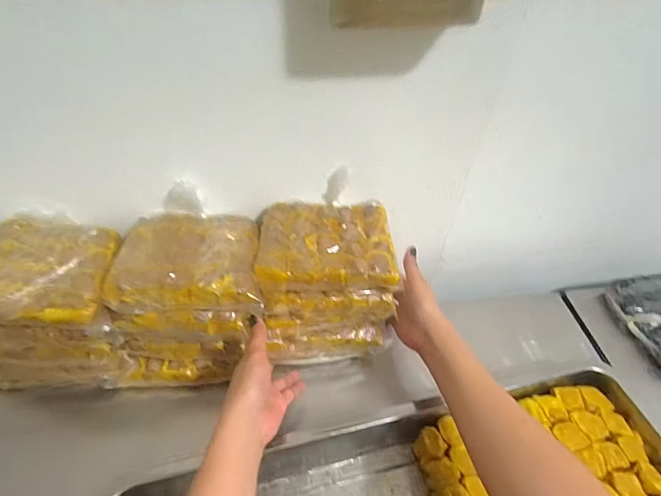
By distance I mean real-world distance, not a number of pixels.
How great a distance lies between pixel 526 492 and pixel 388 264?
23.4 cm

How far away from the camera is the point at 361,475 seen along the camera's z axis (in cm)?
44.7

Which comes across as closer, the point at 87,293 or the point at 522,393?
the point at 87,293

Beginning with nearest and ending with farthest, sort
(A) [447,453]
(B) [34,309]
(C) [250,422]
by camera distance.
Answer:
(C) [250,422] < (B) [34,309] < (A) [447,453]

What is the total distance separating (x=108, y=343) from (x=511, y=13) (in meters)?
0.52

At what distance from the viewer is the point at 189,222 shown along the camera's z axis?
455 millimetres

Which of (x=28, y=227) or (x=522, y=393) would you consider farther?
(x=522, y=393)

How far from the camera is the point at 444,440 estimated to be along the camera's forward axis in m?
0.44

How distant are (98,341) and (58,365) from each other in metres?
0.07

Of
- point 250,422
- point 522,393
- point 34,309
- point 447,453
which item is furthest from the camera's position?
point 522,393

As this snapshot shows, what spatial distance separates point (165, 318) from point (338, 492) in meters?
0.26

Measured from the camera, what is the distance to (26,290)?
1.281 feet

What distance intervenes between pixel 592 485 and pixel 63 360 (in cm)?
50.5

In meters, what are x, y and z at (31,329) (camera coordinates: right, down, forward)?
(-0.299, 0.082, 0.402)

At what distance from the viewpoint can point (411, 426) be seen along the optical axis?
471 mm

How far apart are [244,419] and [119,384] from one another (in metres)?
0.23

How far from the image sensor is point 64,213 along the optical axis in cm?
45.8

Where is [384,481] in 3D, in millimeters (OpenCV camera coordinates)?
(59, 254, 442)

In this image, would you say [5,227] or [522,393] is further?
[522,393]

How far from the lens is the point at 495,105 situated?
428 millimetres

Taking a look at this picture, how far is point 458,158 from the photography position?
0.47m

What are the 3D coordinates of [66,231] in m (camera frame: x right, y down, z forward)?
(-0.292, -0.018, 0.444)

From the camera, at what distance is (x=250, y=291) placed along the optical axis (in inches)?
16.02
